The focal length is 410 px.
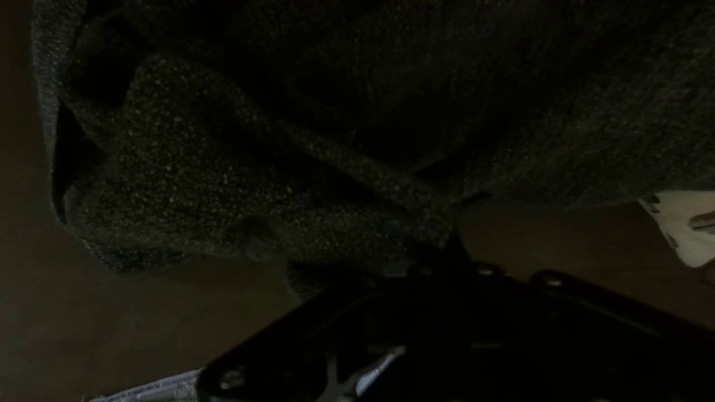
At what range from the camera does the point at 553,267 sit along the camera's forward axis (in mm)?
402

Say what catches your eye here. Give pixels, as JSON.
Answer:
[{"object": "cloth", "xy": [235, 184]}]

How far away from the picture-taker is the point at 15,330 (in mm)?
324

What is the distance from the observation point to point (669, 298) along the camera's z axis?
347 millimetres

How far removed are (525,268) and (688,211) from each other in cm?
14.7

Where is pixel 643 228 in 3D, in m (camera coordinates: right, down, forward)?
(0.246, 0.022, 0.357)

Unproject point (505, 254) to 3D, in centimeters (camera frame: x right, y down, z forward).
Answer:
(15.2, 5.4, 42.9)

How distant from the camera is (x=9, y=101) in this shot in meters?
0.254

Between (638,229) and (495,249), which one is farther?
(495,249)

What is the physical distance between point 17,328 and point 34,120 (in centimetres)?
17.4

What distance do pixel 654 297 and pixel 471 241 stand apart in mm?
166

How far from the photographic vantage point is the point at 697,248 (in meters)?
0.317

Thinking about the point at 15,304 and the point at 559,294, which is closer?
the point at 559,294

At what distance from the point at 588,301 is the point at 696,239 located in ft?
0.930

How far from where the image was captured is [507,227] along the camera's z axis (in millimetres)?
428

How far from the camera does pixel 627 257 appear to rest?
366 millimetres

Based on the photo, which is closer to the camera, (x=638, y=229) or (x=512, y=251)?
(x=638, y=229)

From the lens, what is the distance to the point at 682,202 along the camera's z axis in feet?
1.016
